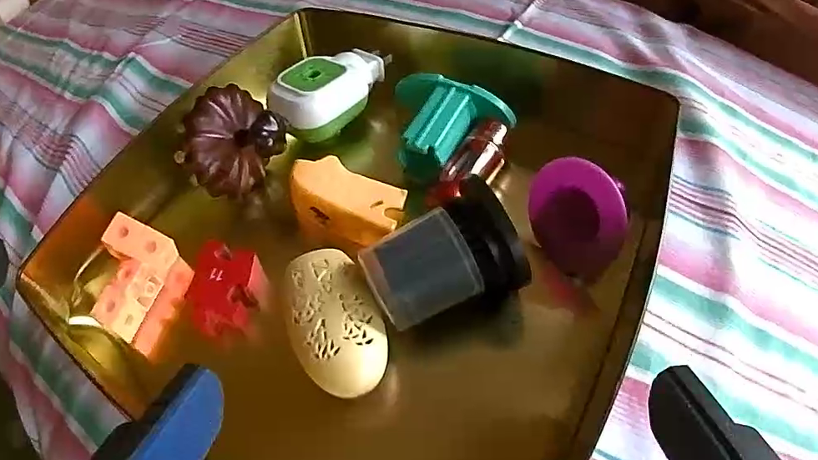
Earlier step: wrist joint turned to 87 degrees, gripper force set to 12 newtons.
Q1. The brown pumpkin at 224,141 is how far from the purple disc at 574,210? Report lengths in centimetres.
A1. 18.4 cm

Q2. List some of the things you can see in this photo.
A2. Toy cheese, cream oval case, clear canister, red block, purple object

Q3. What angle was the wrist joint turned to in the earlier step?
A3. 87 degrees

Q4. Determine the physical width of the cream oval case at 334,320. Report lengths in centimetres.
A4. 4.2 cm

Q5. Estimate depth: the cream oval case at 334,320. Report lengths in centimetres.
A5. 21.1 cm

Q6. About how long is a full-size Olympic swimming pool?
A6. An Olympic swimming pool is 50 metres long.

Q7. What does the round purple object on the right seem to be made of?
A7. It seems to be made of plastic.

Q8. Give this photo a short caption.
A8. Assorted small items in a golden tray

